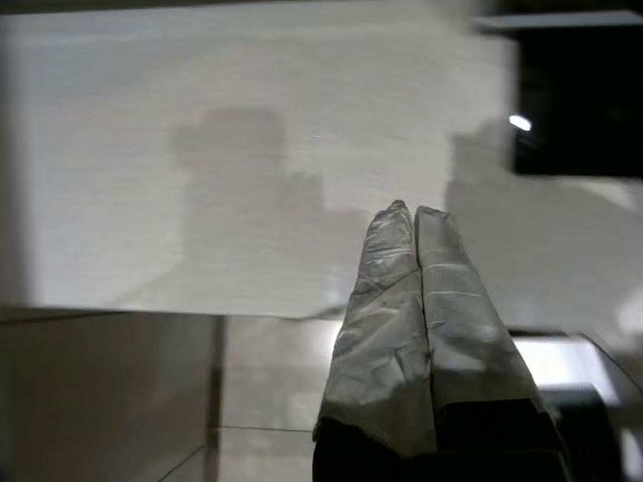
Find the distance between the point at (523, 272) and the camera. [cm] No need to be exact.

30cm

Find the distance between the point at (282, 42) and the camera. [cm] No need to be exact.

32cm

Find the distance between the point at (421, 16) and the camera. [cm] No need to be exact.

30cm

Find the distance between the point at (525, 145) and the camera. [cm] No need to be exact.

30cm

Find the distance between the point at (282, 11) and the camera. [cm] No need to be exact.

31cm

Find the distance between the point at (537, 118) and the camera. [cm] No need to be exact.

30cm

